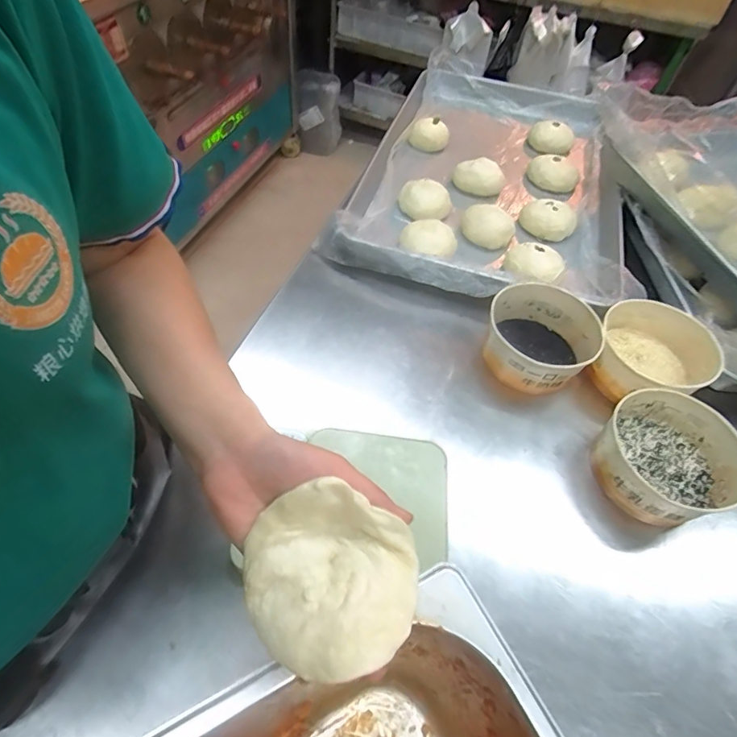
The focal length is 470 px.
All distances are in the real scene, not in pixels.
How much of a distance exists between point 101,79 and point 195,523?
0.37 m

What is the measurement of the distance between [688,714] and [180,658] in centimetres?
42.2

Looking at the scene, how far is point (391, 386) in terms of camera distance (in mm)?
565

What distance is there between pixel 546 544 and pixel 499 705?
22.4 cm

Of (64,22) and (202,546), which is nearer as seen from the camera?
(64,22)

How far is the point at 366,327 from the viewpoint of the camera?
0.62 metres

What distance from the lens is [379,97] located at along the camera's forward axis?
2541 millimetres

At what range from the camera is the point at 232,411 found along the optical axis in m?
0.30

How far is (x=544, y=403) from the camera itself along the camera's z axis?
573 millimetres

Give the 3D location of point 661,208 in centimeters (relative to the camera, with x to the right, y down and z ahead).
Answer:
(43.5, -23.9, 69.8)

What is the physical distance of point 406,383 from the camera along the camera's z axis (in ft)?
1.86

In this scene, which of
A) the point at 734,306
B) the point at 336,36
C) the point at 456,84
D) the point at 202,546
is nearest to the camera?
the point at 202,546

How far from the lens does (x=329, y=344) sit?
596 millimetres

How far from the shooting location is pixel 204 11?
5.150 feet

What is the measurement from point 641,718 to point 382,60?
2.86m

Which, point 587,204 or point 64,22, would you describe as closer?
point 64,22

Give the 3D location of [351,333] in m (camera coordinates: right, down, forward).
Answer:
(-0.023, -0.047, 0.612)

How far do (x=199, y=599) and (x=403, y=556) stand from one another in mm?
230

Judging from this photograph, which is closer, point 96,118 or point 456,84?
point 96,118

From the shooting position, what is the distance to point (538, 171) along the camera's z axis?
2.822ft

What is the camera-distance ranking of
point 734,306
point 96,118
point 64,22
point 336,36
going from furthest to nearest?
point 336,36, point 734,306, point 96,118, point 64,22

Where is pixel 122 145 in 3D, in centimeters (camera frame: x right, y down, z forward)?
(-14.7, -13.3, 27.0)

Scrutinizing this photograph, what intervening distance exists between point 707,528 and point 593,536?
0.12 metres
